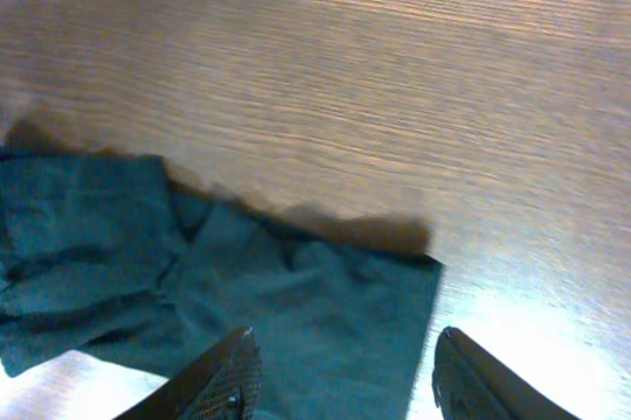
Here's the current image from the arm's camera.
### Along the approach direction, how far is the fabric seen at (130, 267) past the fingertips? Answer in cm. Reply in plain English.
Along where the gripper points, the separation between its tips and the fabric seen at (130, 267) is 16.0 cm.

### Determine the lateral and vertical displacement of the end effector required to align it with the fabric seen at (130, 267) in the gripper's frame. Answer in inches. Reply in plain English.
The sideways and vertical offset from the gripper's axis to the fabric seen at (130, 267) is 6.3 in to the left and 3.3 in down.

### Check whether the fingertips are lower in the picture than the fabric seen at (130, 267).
Yes.

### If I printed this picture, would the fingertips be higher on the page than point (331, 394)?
Yes.

